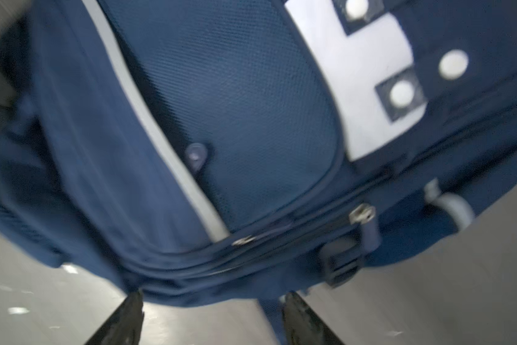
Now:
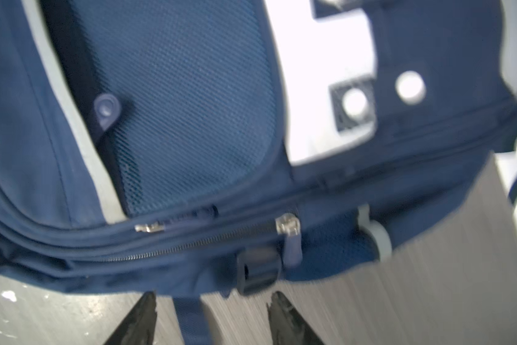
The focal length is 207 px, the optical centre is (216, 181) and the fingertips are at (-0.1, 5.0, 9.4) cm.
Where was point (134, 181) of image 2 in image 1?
[226, 205]
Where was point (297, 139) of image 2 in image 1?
[355, 138]
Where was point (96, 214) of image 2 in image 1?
[203, 237]
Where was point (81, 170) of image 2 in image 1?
[187, 205]
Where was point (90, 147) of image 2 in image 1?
[192, 186]
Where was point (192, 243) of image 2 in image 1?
[278, 247]
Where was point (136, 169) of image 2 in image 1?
[228, 194]
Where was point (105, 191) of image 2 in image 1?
[208, 218]
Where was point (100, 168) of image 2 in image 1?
[201, 200]
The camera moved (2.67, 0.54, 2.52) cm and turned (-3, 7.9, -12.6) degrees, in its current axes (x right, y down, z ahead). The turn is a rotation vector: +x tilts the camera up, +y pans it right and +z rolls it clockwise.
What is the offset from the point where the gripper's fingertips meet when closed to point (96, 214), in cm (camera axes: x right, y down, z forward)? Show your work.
In image 1: (203, 237)
Lens distortion: small
Without the rotation = (203, 237) rotated by (3, -7.9, 12.6) degrees = (164, 219)
Disparity in x = 164 - 96 = 68 px
Pixels from centre = 164 - 216 = -52 px
Depth = (focal length * move right - pixels from centre * move ahead) / disparity = (207 * 2.67 - (-52) * 2.52) / 68 = (552.69 - (-131.04)) / 68 = 683.73 / 68 = 10.1 cm
Right of the camera = (x - centre x) * depth / focal length = (96 - 216) * 10.1 / 207 = -5.9 cm
Down from the camera = (y - centre y) * depth / focal length = (214 - 181) * 10.1 / 207 = 1.6 cm
Offset = (right, down, depth) - fingertips = (-5.9, 1.6, 10.1) - (-0.1, 5.0, 9.4) = (-5.8, -3.4, 0.7) cm
Is that point where the fingertips would close? no
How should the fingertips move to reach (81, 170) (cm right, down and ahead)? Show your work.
In image 1: (187, 205)
Lens distortion: small
Without the rotation = (187, 205) rotated by (3, -7.9, 12.6) degrees = (154, 184)
Disparity in x = 154 - 81 = 73 px
Pixels from centre = 154 - 216 = -62 px
Depth = (focal length * move right - pixels from centre * move ahead) / disparity = (207 * 2.67 - (-62) * 2.52) / 73 = (552.69 - (-156.24)) / 73 = 708.93 / 73 = 9.7 cm
Right of the camera = (x - centre x) * depth / focal length = (81 - 216) * 9.7 / 207 = -6.3 cm
Down from the camera = (y - centre y) * depth / focal length = (170 - 181) * 9.7 / 207 = -0.5 cm
Offset = (right, down, depth) - fingertips = (-6.3, -0.5, 9.7) - (-0.1, 5.0, 9.4) = (-6.2, -5.5, 0.3) cm
Is that point where the fingertips would close? no
